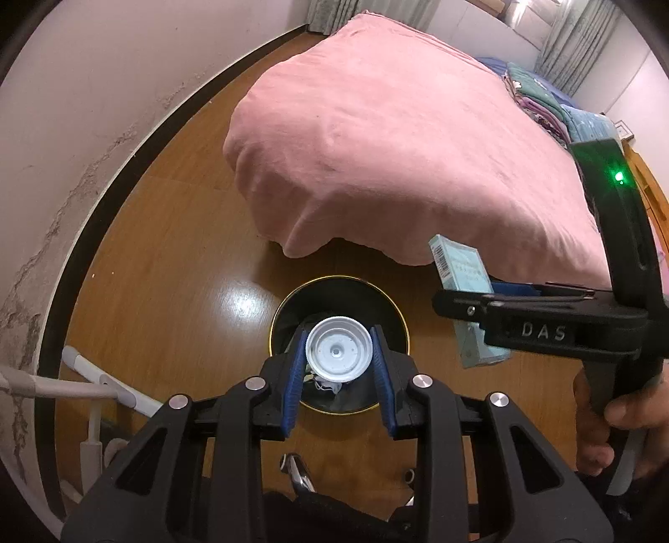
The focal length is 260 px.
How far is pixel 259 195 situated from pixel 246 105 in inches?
6.42

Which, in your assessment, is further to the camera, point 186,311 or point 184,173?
point 184,173

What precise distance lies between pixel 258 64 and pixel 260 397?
178.1cm

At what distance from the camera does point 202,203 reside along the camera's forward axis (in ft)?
2.27

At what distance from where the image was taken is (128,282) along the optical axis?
0.54 m

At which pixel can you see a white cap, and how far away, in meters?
(338, 350), 0.113 meters

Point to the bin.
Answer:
(289,309)

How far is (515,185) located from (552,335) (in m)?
0.55

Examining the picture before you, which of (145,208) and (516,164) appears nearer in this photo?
(516,164)

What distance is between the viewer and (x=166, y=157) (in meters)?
0.73

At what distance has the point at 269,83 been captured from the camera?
1.207 ft

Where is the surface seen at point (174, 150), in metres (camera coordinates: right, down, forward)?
(-0.604, -0.459, 0.754)

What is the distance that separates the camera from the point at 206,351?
0.54m

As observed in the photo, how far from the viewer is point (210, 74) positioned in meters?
0.82

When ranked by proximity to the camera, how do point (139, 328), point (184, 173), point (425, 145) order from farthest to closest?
point (184, 173) > point (139, 328) > point (425, 145)

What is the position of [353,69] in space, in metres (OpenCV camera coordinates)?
(0.043, -0.489, 0.479)

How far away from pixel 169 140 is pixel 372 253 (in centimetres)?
89.9

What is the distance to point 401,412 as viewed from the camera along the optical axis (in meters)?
0.07

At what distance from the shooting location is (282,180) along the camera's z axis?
0.37 m
